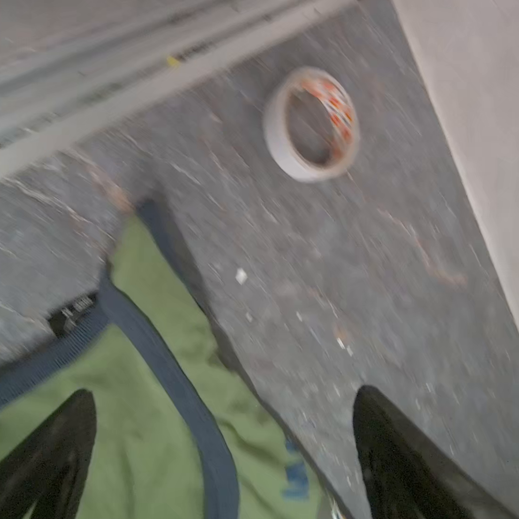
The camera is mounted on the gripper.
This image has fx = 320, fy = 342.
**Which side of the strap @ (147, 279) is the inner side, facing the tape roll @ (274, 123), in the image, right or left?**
Right

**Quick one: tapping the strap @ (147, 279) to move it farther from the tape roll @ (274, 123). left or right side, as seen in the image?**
Right

